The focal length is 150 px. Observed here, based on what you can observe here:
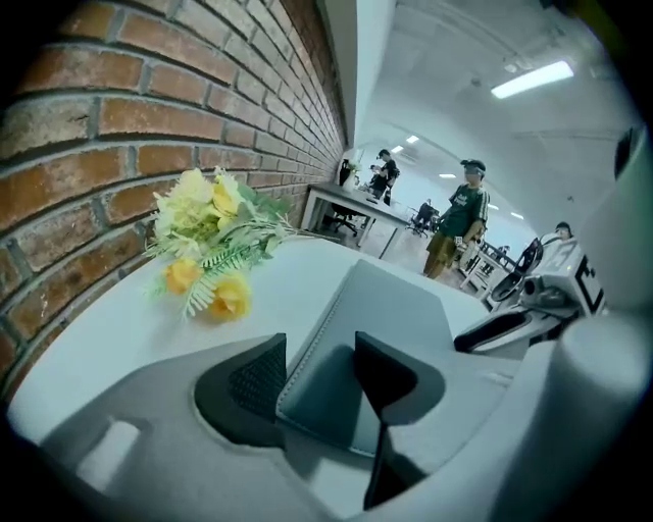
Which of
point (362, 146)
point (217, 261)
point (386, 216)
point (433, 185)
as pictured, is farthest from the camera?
point (433, 185)

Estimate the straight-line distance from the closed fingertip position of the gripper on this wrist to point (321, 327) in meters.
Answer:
0.02

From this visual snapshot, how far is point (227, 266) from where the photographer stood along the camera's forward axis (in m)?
0.11

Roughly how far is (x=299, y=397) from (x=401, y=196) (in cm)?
476.1

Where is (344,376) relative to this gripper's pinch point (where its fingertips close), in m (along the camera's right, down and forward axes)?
(0.008, 0.029, -0.019)

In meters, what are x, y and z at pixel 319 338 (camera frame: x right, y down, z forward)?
(-0.001, 0.066, 0.116)

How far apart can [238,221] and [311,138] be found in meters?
0.86

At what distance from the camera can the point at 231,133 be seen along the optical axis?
25.5cm

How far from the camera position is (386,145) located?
284.1cm

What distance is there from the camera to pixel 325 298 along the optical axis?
160 millimetres

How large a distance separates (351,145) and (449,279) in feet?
10.11

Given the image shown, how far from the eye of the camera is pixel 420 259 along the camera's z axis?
2.83m

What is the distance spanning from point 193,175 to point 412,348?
292mm

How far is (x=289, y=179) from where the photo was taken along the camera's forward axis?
0.69 meters

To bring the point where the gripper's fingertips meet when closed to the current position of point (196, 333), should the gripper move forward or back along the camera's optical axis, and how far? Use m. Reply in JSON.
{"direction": "back", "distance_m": 0.024}

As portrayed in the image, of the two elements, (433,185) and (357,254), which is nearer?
(357,254)

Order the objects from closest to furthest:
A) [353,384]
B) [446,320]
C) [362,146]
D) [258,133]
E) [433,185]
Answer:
1. [353,384]
2. [446,320]
3. [258,133]
4. [362,146]
5. [433,185]

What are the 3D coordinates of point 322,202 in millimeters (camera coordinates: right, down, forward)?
(22, -814, 2165)

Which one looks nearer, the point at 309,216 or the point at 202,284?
the point at 202,284

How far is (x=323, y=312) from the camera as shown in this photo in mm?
143

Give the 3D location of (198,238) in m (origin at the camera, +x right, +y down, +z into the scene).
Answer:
(-0.108, -0.018, 0.115)

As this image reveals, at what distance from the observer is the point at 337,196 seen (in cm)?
108.9

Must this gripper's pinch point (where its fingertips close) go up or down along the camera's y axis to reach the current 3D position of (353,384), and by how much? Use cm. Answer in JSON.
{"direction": "down", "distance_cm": 3.3}

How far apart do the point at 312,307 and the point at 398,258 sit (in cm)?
272.1

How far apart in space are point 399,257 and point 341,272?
2723 millimetres

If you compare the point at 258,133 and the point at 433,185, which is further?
the point at 433,185

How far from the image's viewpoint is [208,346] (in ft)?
0.27
